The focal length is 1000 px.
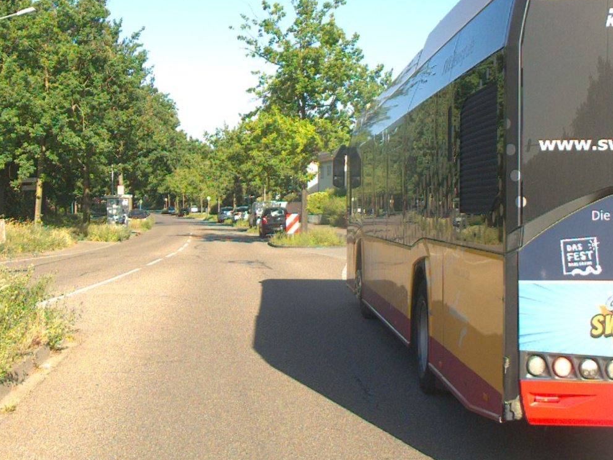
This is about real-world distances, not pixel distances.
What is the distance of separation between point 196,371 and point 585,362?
484 cm

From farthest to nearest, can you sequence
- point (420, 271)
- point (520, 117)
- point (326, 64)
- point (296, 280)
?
point (326, 64) → point (296, 280) → point (420, 271) → point (520, 117)

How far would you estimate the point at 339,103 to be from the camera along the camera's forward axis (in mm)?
39981

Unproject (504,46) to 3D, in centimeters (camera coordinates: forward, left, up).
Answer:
(582, -112, 100)

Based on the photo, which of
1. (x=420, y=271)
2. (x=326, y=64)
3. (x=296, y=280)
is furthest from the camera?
(x=326, y=64)

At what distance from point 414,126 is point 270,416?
3.30 metres

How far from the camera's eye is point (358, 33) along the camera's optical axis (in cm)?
4136

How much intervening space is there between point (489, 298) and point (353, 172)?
10662 millimetres

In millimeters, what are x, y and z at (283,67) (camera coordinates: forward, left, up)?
(38690, 904, 5973)

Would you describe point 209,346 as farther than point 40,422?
Yes

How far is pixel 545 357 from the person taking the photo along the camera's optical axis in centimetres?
540

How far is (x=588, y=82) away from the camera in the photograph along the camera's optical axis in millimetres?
5365

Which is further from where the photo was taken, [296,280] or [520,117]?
[296,280]

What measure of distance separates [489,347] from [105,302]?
451 inches

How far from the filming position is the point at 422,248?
29.3 ft

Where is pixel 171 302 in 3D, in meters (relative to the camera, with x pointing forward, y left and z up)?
(16.51, 2.23, -1.14)

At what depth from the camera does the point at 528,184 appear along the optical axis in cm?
535

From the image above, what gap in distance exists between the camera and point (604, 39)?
536 cm

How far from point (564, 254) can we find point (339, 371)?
4.69 m

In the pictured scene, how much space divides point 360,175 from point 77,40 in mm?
27929

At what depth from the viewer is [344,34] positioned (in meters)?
43.7

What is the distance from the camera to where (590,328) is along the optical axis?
5383mm

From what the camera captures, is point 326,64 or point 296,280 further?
point 326,64
